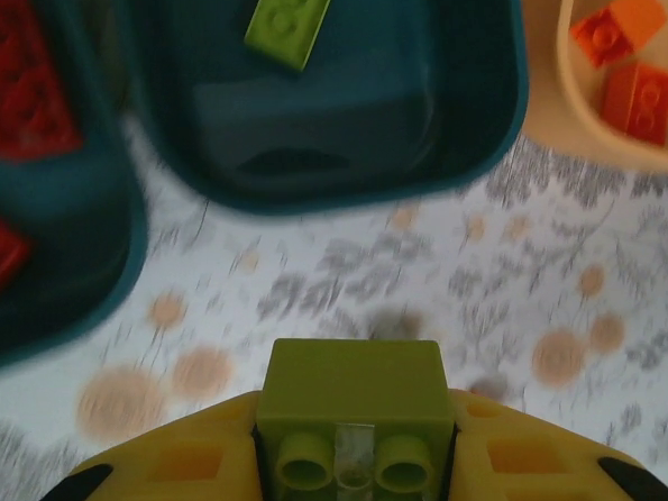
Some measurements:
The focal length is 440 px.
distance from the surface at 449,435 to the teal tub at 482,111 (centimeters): 17.5
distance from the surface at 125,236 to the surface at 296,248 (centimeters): 8.5
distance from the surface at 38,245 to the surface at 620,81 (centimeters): 33.4
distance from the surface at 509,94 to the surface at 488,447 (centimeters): 17.2
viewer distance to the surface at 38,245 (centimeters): 20.8
